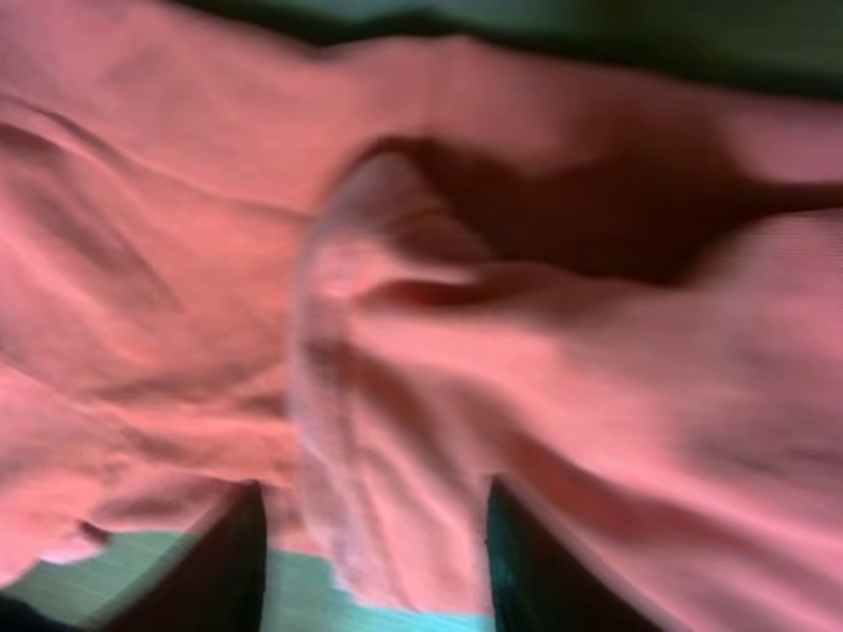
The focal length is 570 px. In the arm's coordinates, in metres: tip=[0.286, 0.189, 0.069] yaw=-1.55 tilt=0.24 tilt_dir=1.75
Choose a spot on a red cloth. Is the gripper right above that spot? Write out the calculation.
Red cloth: at (86, 155)
Spot straight below the gripper: (434, 333)
Gap right in the image ≈ -0.105 m
Gap up in the image ≈ 0.041 m
Image right, in the arm's axes = (cos(yaw), sin(yaw)) = (cos(-1.55), sin(-1.55)) = (0.021, -1.000)
Image up, in the arm's axes = (-sin(yaw), cos(yaw)) = (1.000, 0.021)
Move = gap right × image right + gap up × image up = -0.105 × (0.021, -1.000) + 0.041 × (1.000, 0.021) = (0.039, 0.106) m
Goal = tip + move = (0.286, 0.189) + (0.039, 0.106) = (0.325, 0.295) m
Distance to move = √(0.039² + 0.106²) = 0.113 m
Lined up (within 0.02 m)? 0.113 ≥ 0.02, so no
